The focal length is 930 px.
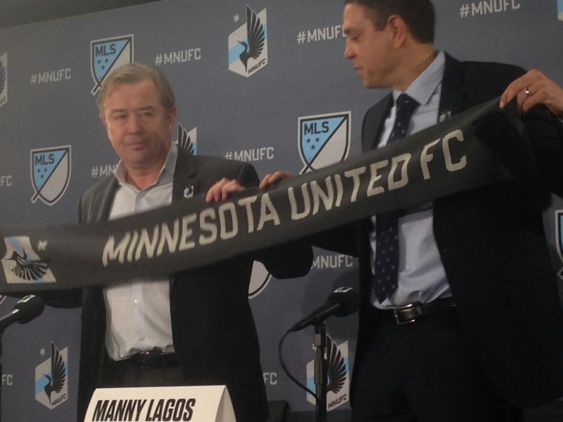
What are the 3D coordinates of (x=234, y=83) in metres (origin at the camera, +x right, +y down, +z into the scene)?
(-0.20, -0.55, 4.01)

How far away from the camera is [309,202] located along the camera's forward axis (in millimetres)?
2932

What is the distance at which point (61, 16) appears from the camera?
458 cm

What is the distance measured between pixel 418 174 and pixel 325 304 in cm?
52

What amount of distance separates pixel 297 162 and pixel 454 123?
121 cm

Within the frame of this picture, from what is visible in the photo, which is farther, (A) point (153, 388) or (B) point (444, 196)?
(B) point (444, 196)

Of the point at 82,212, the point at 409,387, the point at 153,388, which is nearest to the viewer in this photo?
the point at 153,388

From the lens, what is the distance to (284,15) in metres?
3.94

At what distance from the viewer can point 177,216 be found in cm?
320

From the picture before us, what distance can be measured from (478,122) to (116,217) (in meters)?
1.39

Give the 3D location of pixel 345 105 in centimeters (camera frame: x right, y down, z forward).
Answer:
(26, -42, 374)

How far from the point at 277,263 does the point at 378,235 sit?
56cm

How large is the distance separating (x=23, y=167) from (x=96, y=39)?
0.71 metres

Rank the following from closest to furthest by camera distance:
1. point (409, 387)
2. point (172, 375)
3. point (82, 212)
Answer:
point (409, 387)
point (172, 375)
point (82, 212)

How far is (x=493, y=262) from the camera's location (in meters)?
2.47

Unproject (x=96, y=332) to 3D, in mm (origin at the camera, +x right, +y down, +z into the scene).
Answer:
(-607, 400, 3047)

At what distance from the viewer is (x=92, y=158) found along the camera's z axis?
169 inches

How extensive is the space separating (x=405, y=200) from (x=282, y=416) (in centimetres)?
119

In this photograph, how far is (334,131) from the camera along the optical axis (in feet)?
12.3

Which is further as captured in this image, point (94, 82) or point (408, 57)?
point (94, 82)

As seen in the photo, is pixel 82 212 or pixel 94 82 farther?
pixel 94 82

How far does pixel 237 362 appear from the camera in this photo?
312cm

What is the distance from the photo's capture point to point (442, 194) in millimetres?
2635
